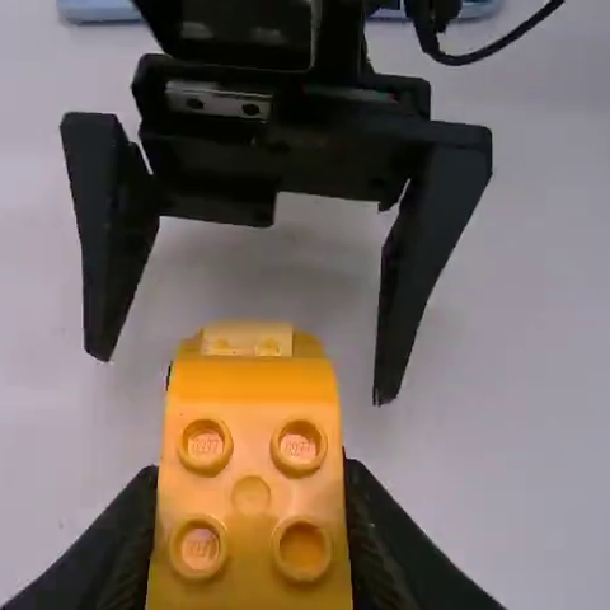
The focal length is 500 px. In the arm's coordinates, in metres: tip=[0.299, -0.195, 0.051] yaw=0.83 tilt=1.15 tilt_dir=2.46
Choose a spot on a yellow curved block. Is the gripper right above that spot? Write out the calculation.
Yellow curved block: at (252, 472)
Where the gripper would land: (252, 489)
Offset right in the picture ≈ 0.001 m
Offset up in the picture ≈ 0.001 m
Picture right, in the arm's axes = (cos(yaw), sin(yaw)) = (cos(0.83), sin(0.83)) = (0.675, 0.738)
Picture up, in the arm's axes = (-sin(yaw), cos(yaw)) = (-0.738, 0.675)
Move = offset right * picture right + offset up * picture up = 0.001 * (0.675, 0.738) + 0.001 * (-0.738, 0.675) = (0.000, 0.001) m
Goal = tip + move = (0.299, -0.195) + (0.000, 0.001) = (0.299, -0.194) m
Distance to move = sqrt(0.000^2 + 0.001^2) = 0.001 m
Lined up (within 0.02 m)? 0.001 < 0.02, so yes
